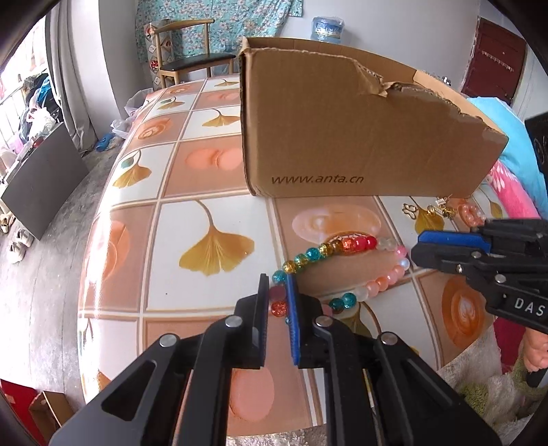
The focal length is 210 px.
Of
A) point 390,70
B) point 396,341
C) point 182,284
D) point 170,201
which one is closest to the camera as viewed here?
point 396,341

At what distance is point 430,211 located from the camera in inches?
7.13

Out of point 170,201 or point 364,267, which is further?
point 170,201

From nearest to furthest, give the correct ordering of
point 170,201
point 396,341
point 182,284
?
point 396,341 < point 182,284 < point 170,201

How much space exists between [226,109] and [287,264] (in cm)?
26.7

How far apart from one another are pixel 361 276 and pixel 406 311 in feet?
0.15

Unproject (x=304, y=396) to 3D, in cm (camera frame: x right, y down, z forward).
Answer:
(1.8, 9.5, 9.4)

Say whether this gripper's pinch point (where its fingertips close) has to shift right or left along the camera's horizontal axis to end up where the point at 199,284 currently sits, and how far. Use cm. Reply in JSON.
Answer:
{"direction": "left", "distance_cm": 5.0}

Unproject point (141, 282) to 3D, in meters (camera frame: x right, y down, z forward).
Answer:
(-0.095, 0.037, 0.127)

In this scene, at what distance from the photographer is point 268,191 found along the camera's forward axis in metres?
0.17

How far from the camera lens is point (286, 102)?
4.60 inches

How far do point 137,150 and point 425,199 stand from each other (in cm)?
35.9

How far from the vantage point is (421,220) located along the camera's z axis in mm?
175

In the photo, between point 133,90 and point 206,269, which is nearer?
point 206,269

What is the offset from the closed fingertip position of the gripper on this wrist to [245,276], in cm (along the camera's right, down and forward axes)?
(-1.9, -0.5, 0.7)

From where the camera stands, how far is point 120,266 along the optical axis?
0.429 ft

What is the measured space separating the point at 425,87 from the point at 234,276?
38.2 cm

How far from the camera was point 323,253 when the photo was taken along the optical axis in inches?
5.63

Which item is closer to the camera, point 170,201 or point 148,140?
point 170,201

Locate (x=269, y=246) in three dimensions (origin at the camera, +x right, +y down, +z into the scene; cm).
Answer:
(-0.4, 1.1, 15.1)

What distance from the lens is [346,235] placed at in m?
0.15

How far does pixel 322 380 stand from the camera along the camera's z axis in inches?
3.93

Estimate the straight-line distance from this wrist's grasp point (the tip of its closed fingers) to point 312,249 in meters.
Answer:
0.04

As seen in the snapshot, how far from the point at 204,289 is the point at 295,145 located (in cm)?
11.8

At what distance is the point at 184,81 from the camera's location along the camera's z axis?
1.28 m

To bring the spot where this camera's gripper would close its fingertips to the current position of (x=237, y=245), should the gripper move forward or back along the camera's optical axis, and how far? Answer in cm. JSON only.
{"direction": "forward", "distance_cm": 2.0}

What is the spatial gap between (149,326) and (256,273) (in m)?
0.08
